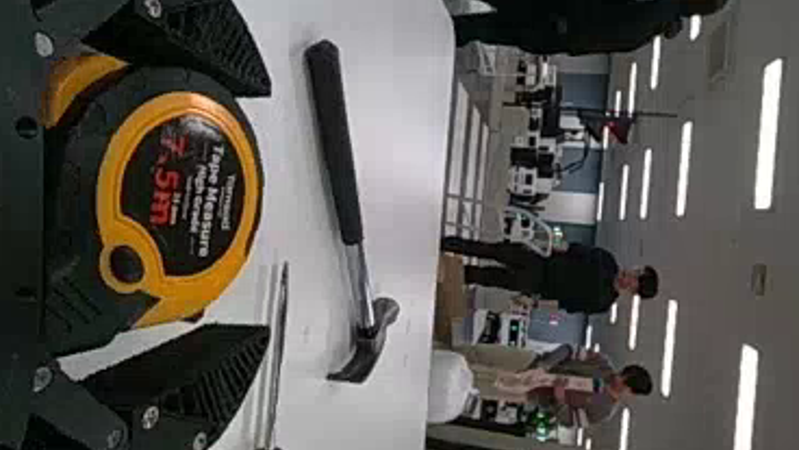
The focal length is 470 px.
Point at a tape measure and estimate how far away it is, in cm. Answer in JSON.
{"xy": [163, 259], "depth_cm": 12.4}
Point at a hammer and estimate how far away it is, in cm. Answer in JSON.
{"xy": [376, 311], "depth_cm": 40.2}
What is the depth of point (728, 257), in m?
4.638
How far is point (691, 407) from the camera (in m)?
5.239
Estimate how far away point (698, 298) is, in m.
5.354
